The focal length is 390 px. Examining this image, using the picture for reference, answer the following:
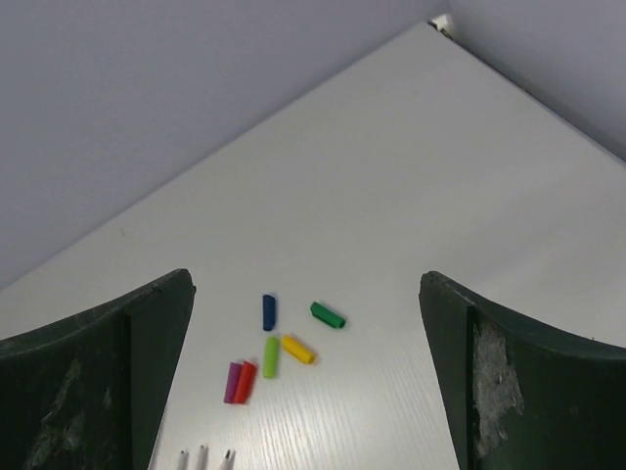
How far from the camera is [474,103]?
47.0 cm

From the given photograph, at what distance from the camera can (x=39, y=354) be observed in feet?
0.236

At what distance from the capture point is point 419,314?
14.04 inches

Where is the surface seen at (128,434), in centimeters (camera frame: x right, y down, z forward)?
(-5.1, 5.4, 10.1)

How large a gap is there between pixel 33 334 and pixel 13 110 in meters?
0.628

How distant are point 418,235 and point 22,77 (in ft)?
1.863

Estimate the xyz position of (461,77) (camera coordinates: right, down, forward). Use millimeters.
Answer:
(186, -204, 505)

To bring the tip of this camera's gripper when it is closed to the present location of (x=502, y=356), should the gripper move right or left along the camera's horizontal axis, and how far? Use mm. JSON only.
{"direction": "right", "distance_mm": 42}

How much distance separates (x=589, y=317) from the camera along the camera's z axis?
0.295m

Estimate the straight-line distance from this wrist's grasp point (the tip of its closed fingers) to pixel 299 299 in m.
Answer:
0.284

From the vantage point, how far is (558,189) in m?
0.362

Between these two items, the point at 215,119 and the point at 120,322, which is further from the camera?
the point at 215,119

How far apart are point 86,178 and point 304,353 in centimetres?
51.9

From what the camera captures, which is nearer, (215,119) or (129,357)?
(129,357)

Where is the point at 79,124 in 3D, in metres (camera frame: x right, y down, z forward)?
(-0.372, -0.166, 0.589)

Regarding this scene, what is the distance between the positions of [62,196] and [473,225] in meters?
0.668

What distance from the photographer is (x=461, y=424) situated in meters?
0.107

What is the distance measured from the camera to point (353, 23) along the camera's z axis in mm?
599

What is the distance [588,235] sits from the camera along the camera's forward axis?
0.328 m

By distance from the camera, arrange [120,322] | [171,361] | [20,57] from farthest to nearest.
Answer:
1. [20,57]
2. [171,361]
3. [120,322]

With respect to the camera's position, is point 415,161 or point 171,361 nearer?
point 171,361

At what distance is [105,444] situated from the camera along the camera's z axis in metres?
0.091

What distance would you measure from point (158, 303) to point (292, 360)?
0.949 ft

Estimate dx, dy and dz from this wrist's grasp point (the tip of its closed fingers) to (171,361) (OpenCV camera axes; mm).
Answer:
(-47, 27, -20)

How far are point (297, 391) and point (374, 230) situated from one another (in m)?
0.186

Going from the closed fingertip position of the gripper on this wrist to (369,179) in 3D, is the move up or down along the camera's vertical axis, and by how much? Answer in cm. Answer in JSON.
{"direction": "up", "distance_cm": 8.2}

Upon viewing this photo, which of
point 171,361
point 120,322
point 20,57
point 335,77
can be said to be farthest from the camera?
point 335,77
